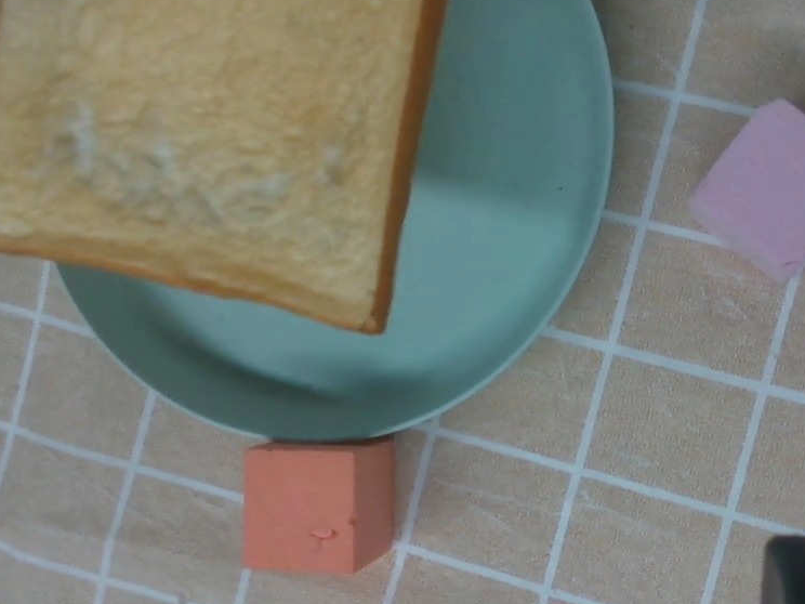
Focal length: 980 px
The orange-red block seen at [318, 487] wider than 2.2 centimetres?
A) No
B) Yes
B
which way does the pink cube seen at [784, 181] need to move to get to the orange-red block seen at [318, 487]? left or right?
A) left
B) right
A
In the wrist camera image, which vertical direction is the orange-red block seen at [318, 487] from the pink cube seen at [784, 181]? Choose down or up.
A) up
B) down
B
